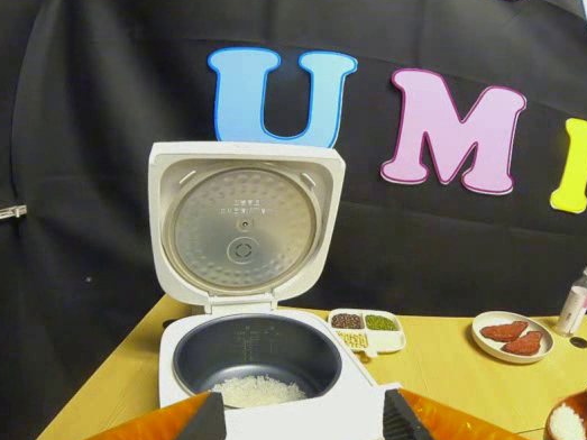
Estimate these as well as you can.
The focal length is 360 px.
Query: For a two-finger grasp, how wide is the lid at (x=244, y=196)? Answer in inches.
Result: 9
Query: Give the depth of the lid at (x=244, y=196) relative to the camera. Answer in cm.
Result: 43
